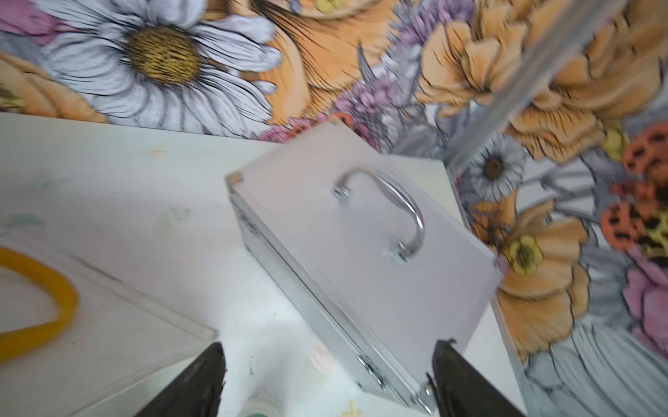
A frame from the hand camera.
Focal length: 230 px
| distance the point at 102,392 to the silver case at 343,253 | 306 mm |
| the silver case at 343,253 depth (from camera) | 217 mm |
| the point at 467,271 depth estimate | 228 mm |
| the point at 260,337/the point at 196,88 farther from lens | The point at 196,88 |
| closer: the point at 278,190 or the point at 147,95 | The point at 278,190 |
| camera range to the point at 87,296 | 296 mm |
| estimated depth of the point at 102,392 | 258 mm |
